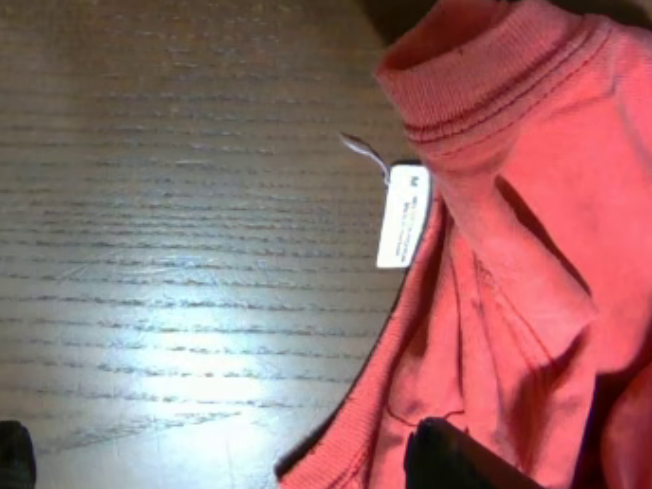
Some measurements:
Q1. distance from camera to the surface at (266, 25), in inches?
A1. Roughly 6.3 in.

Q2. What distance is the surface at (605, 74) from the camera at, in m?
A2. Roughly 0.148 m.

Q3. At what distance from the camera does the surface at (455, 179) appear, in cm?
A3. Roughly 13.8 cm.

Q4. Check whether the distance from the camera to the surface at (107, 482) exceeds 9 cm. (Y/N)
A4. Y.

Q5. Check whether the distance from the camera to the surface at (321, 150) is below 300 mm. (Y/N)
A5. Y.

